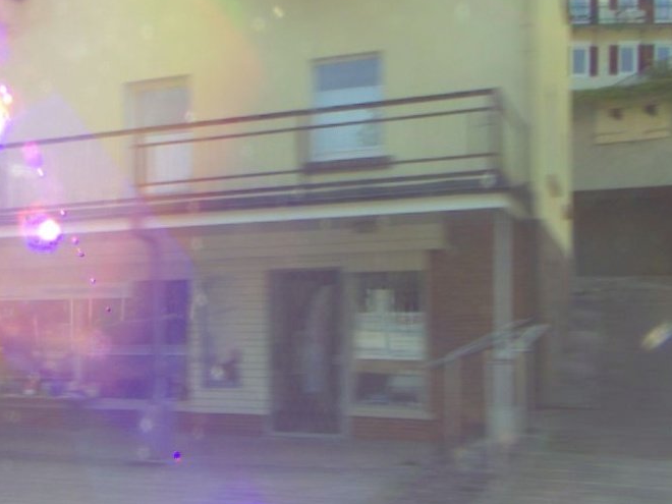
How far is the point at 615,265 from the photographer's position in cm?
3068

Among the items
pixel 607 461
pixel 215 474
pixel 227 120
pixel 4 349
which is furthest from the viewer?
pixel 4 349

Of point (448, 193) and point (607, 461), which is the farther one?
point (448, 193)

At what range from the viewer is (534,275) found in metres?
13.0

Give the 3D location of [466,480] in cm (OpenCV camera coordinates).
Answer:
(112, 194, 918)

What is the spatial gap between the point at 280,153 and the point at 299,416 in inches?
137

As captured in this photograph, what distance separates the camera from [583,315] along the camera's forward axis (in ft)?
68.8

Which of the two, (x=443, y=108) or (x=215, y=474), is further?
(x=443, y=108)

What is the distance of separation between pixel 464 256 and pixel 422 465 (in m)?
3.01

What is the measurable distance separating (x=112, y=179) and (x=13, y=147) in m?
2.44

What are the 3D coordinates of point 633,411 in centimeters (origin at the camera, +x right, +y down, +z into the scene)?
(342, 185, 1281)

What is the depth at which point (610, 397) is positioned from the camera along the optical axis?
1372 centimetres

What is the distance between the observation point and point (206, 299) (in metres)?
14.1

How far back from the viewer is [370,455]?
12.2 m

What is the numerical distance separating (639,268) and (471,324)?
1854cm

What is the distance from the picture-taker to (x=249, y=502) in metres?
8.49

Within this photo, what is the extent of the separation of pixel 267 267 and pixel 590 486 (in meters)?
6.28

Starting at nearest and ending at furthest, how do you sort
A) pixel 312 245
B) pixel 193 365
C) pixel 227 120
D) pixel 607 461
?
1. pixel 607 461
2. pixel 227 120
3. pixel 312 245
4. pixel 193 365

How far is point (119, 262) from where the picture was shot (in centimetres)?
1391

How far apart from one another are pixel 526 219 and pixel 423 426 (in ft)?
9.14

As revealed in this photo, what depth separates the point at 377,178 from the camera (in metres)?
13.6

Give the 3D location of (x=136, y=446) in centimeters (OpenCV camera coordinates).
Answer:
(-260, 246, 1289)

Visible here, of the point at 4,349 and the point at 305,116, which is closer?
the point at 305,116
